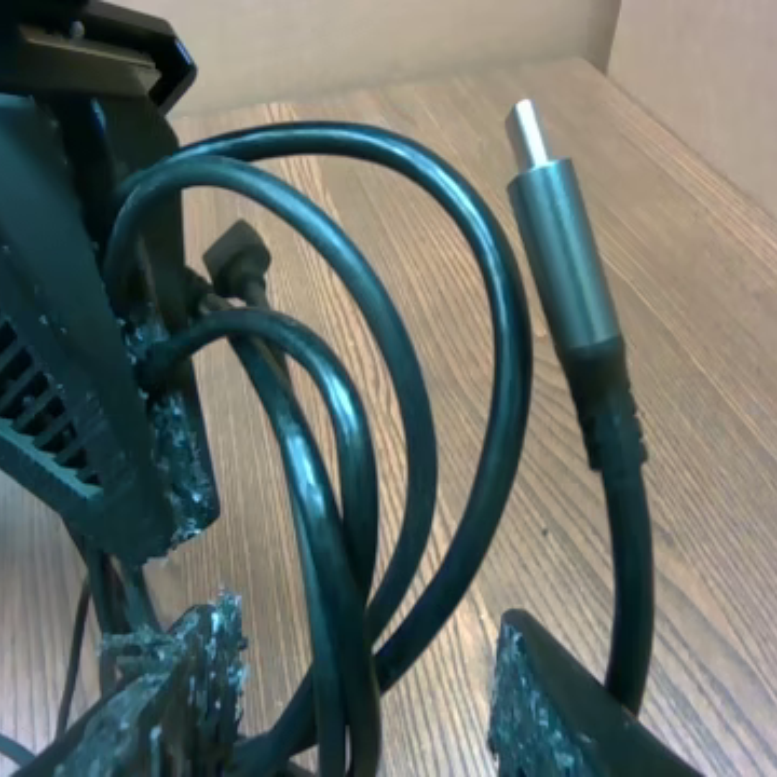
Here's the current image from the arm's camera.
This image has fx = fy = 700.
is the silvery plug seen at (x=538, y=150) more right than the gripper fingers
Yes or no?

yes

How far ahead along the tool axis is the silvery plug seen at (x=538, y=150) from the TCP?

Approximately 1.3 centimeters.

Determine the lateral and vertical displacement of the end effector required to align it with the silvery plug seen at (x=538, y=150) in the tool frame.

Right: 1.9 centimeters, up: 6.2 centimeters.

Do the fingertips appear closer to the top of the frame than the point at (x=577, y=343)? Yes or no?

No.

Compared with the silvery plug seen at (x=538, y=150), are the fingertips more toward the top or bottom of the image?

Bottom.

